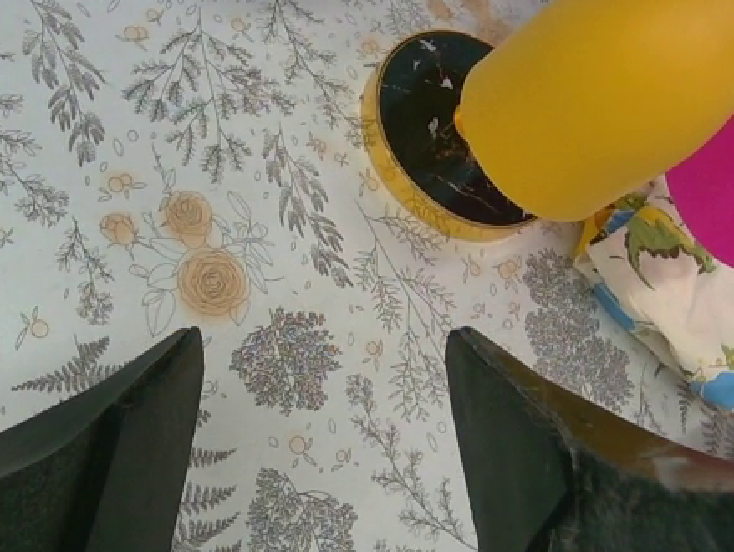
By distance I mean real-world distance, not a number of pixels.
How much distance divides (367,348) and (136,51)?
22.2 cm

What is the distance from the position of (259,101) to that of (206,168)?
61 mm

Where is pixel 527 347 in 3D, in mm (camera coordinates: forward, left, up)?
(436, -104, -46)

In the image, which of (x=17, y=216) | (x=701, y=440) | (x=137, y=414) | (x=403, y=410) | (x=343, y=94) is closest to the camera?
(x=137, y=414)

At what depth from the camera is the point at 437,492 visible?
37.6cm

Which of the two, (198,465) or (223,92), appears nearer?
(198,465)

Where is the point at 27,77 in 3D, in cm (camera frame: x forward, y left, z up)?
(34.2, 18.5, 10.8)

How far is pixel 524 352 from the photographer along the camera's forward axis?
434mm

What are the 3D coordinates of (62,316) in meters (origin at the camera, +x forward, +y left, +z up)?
(0.315, 0.150, -0.020)

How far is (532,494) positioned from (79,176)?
0.315 m

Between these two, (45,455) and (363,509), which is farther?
(363,509)

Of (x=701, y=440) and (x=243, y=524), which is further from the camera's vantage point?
(x=701, y=440)

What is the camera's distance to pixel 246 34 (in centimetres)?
41.4

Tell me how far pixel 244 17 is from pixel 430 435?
287mm

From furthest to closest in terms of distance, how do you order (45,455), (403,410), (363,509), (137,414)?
(403,410) > (363,509) > (137,414) > (45,455)

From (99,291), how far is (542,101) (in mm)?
230

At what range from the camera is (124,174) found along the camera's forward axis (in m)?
0.351

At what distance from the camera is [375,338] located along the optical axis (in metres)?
0.388

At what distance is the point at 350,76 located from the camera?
1.446 ft

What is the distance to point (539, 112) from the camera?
23.9cm

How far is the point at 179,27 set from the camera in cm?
39.3

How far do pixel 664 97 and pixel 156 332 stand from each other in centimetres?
25.2

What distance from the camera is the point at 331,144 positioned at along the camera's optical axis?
0.417 m
